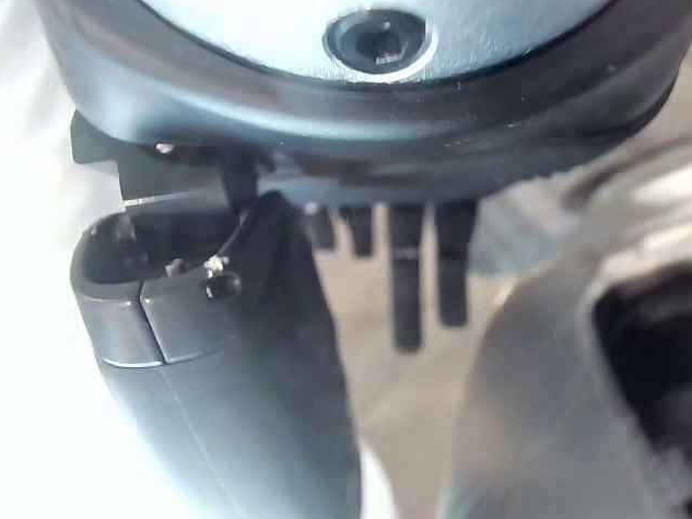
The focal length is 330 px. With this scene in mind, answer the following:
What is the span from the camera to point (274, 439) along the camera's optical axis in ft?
0.197

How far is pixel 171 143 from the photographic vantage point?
0.055 metres

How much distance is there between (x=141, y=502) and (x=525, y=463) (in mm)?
156

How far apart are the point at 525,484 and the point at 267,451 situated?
0.081 meters

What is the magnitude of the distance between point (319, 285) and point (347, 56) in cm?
4.2

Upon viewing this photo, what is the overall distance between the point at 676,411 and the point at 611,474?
0.023 m

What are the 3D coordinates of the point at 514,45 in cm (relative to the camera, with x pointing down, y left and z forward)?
(-2.9, -2.3, 4.4)

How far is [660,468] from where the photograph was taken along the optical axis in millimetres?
75

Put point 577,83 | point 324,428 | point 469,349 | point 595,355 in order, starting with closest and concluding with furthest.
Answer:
point 577,83 → point 324,428 → point 595,355 → point 469,349

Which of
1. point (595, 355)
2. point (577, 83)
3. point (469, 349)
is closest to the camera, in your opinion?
point (577, 83)

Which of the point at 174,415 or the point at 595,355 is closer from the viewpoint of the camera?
the point at 174,415

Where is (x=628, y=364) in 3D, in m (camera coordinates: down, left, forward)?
(0.030, -0.080, 0.091)

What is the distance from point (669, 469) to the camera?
0.074 m

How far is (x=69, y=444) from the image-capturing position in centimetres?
14.6

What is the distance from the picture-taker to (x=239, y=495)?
61 millimetres

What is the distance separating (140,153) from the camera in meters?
0.056

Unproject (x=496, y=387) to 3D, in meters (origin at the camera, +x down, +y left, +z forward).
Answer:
(0.045, -0.053, 0.114)

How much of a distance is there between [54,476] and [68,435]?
0.021m

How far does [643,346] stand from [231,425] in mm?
109

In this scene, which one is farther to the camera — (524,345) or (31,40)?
(31,40)

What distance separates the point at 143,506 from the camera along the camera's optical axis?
142 mm

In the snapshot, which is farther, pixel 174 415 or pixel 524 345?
pixel 524 345

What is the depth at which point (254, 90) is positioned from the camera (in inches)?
1.86
